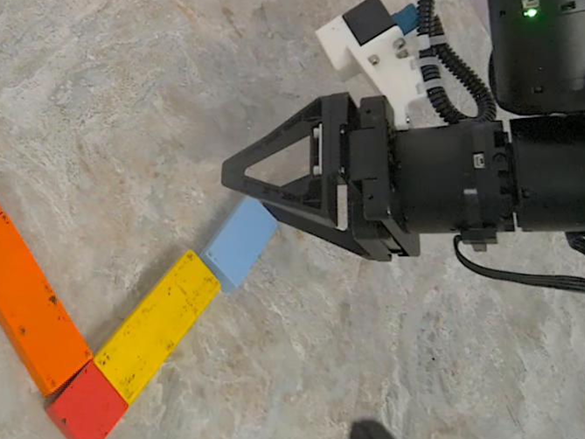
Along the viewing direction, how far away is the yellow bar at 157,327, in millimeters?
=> approximately 342 mm
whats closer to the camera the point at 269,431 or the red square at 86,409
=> the red square at 86,409
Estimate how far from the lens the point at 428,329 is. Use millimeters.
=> approximately 492 mm
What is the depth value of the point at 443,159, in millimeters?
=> approximately 334 mm
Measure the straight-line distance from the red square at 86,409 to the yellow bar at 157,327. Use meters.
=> approximately 0.058 m
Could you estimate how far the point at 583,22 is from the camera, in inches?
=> approximately 10.7 in
